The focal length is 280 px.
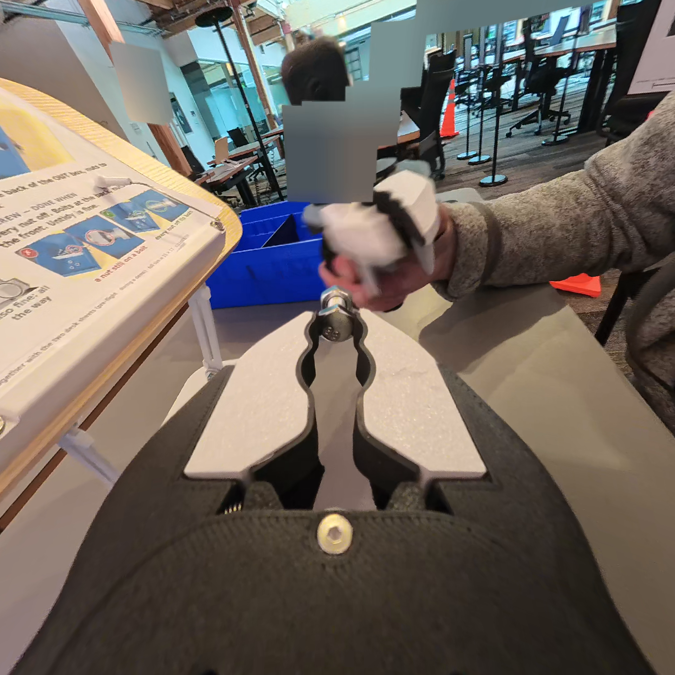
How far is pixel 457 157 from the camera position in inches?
132.42

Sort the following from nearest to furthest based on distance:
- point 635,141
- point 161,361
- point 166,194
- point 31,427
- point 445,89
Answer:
point 31,427 → point 166,194 → point 635,141 → point 161,361 → point 445,89

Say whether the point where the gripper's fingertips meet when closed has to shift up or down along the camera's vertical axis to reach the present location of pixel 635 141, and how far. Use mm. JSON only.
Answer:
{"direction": "up", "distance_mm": 182}

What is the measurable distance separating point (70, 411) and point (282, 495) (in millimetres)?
160

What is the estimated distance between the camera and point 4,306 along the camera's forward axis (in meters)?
0.145

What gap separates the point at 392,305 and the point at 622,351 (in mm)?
1366

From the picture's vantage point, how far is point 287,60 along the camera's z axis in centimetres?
18.5

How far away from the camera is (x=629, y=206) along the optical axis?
0.951ft

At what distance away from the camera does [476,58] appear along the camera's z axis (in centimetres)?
379.4

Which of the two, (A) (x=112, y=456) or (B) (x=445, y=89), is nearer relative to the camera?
(A) (x=112, y=456)

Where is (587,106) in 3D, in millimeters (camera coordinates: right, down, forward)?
(2662, -2460, 3014)

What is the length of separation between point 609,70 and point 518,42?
170.3 cm

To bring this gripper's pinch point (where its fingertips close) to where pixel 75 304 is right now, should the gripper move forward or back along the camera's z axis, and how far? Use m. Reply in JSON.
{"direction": "forward", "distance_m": 0.020}

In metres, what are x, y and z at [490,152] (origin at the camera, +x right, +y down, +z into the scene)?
(1.840, -2.224, 3.396)

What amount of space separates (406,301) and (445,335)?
85mm

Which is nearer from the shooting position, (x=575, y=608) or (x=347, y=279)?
(x=575, y=608)

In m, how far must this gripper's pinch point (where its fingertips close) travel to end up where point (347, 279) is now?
0.098

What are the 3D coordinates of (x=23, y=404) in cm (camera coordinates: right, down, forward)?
(-12.4, 2.6, 11.2)

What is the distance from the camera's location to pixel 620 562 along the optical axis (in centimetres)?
16.1

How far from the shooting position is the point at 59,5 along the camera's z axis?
370.3cm

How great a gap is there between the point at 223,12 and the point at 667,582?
4.484 meters

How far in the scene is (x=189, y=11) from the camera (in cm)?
500.0

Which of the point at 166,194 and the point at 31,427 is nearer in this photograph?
the point at 31,427

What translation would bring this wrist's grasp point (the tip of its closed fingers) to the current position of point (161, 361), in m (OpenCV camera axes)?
(-0.268, 0.048, 0.289)

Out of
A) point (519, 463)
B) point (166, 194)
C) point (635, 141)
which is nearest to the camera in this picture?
point (519, 463)

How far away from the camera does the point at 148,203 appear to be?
0.241 metres

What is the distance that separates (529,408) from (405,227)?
195mm
